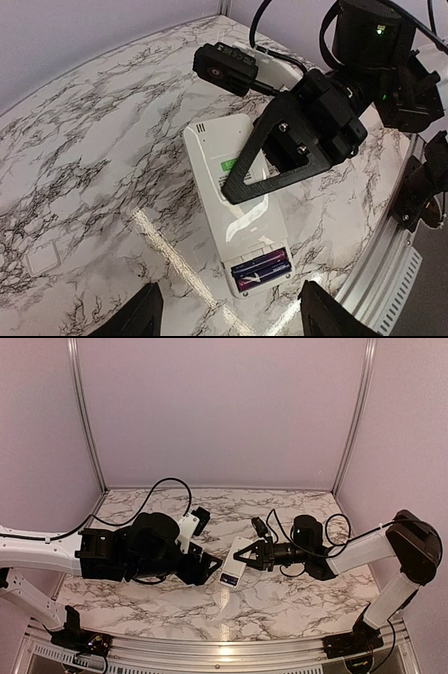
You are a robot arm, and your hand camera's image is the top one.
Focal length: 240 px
Tell me which way, left or right, the TCP should go for the remote control at (210, 158).
Left.

How far above or below the gripper's pointing line is the remote control at (210, 158) in the wrist camera image? In mm, please.
28 millimetres up.

Along the gripper's pointing direction, would the remote control at (210, 158) lie beyond a 60 millimetres advance? (Y/N)
Y.

